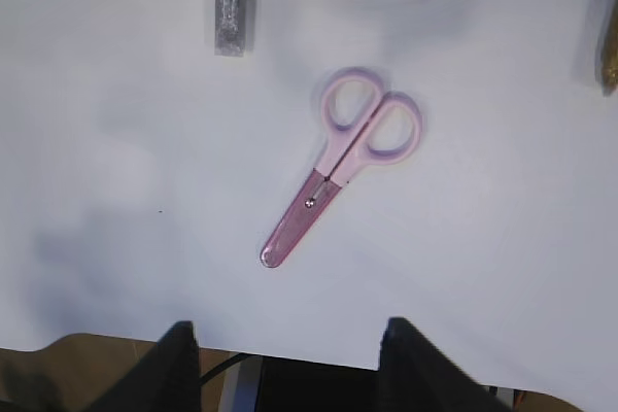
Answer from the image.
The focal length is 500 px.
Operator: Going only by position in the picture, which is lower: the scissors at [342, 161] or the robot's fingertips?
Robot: In the picture, the robot's fingertips appear lower than the scissors at [342, 161].
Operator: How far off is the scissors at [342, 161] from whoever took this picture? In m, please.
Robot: It's about 0.260 m away.
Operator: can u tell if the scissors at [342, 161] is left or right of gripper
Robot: Confirmed: right.
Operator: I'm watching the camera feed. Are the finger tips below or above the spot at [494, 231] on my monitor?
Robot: In the photo, the finger tips are below the spot at [494, 231].
